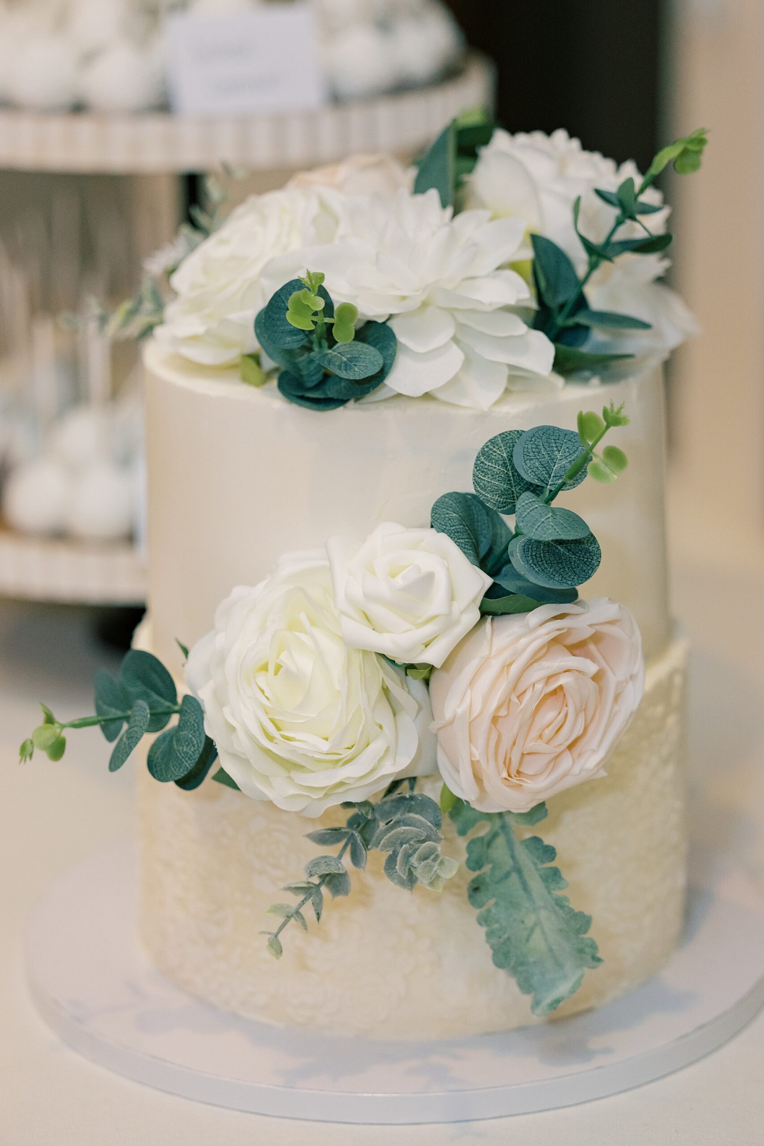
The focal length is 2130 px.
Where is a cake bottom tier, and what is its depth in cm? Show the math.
Location: (415, 930)
Edges: (144, 943), (685, 856)
Size in pixels = √((685 − 144)² + (943 − 856)²) = 548 px
True size ≈ 18.6 cm
Distance = focal length × true size ÷ size in pixels = 2130 × 18.6 ÷ 548 = 72.3 cm
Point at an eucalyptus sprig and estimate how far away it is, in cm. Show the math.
Location: (539, 522)
Edges: (484, 611), (582, 412)
Size in pixels = √((582 − 484)² + (611 − 412)²) = 222 px
True size ≈ 6.5 cm
Distance = focal length × true size ÷ size in pixels = 2130 × 6.5 ÷ 222 = 62.4 cm
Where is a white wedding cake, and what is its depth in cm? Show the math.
Location: (414, 595)
Edges: (379, 1035), (455, 127)
Size in pixels = √((455 − 379)² + (1035 − 127)²) = 911 px
True size ≈ 29.1 cm
Distance = focal length × true size ÷ size in pixels = 2130 × 29.1 ÷ 911 = 68.0 cm
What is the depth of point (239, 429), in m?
0.686
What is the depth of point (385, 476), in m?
0.674
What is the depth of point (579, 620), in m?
0.637
